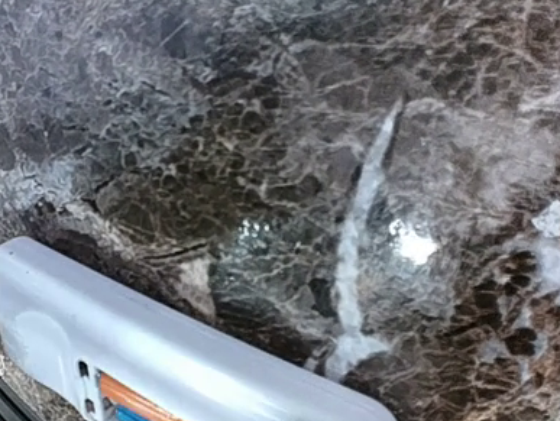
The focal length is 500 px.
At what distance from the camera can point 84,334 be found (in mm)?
114

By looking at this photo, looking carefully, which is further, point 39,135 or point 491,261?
point 39,135

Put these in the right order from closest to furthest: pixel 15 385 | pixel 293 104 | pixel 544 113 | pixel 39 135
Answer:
pixel 544 113 < pixel 293 104 < pixel 39 135 < pixel 15 385

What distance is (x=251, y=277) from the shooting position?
10.5 cm

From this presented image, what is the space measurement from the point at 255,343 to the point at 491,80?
0.247 feet

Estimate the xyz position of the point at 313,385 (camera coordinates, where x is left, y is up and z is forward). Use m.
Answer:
(-0.007, -0.035, 0.094)

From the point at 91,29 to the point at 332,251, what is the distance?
76mm

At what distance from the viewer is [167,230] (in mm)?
114

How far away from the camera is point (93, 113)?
11.6cm

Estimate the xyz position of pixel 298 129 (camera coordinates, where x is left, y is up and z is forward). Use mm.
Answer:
(-4, 15, 90)

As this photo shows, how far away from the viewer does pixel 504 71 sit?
69 millimetres

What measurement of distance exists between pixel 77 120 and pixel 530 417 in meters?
0.124

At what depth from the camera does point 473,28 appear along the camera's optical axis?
0.069 metres

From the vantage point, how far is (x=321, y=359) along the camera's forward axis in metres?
0.102

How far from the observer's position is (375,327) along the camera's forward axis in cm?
9.3

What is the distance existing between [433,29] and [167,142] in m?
0.061

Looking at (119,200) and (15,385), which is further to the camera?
(15,385)

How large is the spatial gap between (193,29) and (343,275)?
0.057 metres

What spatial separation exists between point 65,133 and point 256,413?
87mm

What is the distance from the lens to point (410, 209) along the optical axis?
8.3 centimetres

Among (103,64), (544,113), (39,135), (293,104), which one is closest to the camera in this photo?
(544,113)

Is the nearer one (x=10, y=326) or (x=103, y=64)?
(x=103, y=64)

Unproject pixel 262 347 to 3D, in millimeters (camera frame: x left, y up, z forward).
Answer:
(4, -31, 110)
